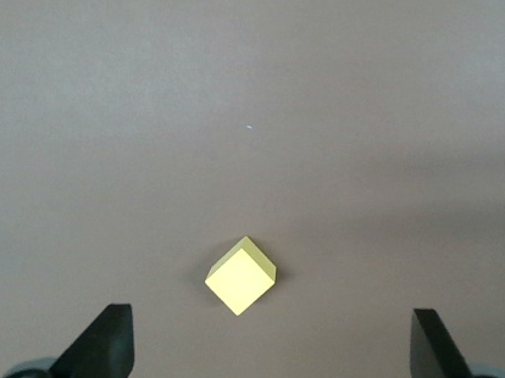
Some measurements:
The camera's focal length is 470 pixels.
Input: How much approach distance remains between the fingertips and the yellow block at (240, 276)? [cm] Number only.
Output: 41
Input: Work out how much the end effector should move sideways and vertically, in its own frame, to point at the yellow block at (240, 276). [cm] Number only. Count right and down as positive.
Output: -7, 12
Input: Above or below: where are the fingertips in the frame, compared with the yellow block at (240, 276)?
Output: below
